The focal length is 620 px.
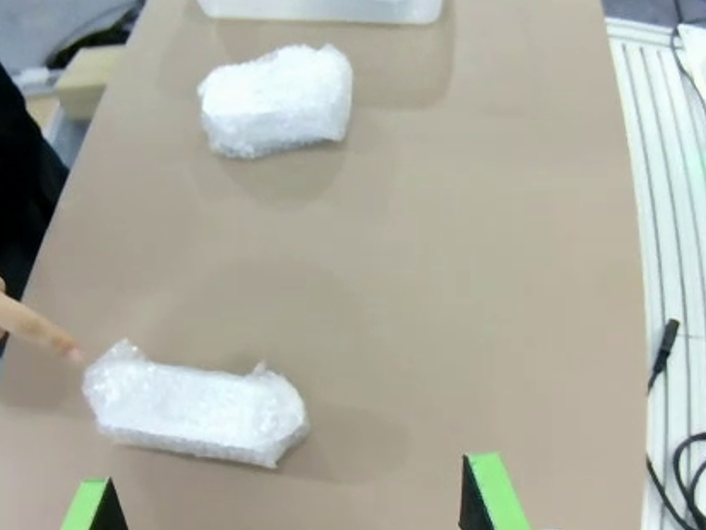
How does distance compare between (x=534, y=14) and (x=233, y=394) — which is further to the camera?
(x=534, y=14)

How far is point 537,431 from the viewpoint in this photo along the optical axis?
484 mm

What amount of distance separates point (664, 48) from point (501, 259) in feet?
1.911

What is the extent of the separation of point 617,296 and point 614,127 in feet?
0.659

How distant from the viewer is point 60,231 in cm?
59.8

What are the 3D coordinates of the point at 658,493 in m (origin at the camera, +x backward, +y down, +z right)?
(-0.564, 0.228, 0.324)

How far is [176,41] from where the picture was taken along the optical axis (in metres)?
0.719

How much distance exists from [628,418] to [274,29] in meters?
0.572

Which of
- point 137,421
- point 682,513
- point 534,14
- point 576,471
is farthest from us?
point 534,14

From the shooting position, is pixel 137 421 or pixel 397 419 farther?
pixel 397 419

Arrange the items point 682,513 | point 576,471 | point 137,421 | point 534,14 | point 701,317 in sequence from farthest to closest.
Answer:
point 534,14
point 701,317
point 682,513
point 576,471
point 137,421

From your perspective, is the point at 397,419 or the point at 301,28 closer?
the point at 397,419

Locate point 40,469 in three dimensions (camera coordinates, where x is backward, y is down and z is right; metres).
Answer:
(-0.484, 0.181, -0.277)

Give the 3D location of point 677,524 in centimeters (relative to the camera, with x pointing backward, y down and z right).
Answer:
(-55.0, 26.0, 34.7)

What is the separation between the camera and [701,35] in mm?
860

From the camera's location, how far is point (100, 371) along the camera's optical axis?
0.438 m

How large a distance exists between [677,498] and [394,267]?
0.390 meters

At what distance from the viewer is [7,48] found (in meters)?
2.116

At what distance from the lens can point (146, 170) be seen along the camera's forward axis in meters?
0.627

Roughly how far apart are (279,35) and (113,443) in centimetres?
49.7

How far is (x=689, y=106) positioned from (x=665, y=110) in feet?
0.153

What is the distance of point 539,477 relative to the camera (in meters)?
0.467

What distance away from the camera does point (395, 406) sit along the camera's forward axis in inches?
19.70
